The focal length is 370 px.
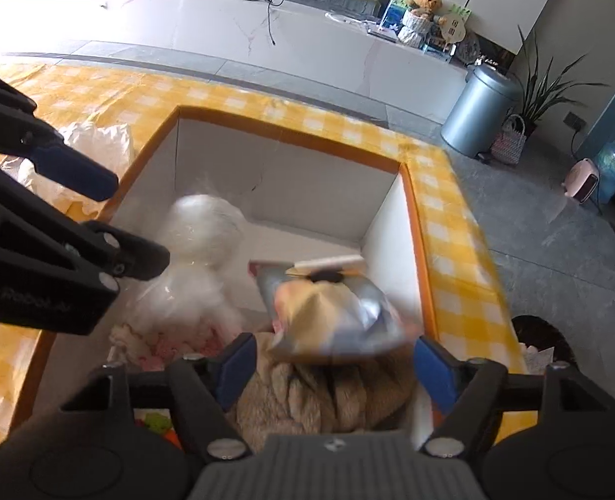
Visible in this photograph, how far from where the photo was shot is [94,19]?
4.594 feet

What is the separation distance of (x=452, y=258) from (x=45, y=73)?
0.73 metres

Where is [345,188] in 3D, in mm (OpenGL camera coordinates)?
(36, 58, -348)

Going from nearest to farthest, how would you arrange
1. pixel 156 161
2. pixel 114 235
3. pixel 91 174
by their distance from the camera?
1. pixel 114 235
2. pixel 91 174
3. pixel 156 161

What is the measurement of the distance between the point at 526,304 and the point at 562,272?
367 millimetres

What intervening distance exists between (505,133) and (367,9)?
92.6cm

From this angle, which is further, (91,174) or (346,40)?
(346,40)

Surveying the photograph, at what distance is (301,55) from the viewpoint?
1.55 metres

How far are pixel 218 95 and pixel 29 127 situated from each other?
0.46 meters

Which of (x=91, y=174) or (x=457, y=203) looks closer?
(x=91, y=174)

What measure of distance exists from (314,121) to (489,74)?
1253mm

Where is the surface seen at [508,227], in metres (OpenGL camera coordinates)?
(0.776, 0.088, -1.286)

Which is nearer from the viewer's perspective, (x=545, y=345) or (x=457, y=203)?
(x=457, y=203)

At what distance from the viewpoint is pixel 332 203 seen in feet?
1.19

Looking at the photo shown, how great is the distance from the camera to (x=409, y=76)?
61.97 inches

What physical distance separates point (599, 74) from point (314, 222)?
7.503ft

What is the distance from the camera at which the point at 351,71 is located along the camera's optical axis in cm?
158.8

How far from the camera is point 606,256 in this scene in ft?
4.70

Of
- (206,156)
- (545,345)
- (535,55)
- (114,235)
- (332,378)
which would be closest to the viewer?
(114,235)

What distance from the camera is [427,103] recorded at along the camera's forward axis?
1655mm

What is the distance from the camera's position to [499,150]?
5.273ft

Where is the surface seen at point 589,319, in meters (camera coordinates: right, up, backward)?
(1.053, -0.259, -1.083)

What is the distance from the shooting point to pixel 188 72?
4.699 ft
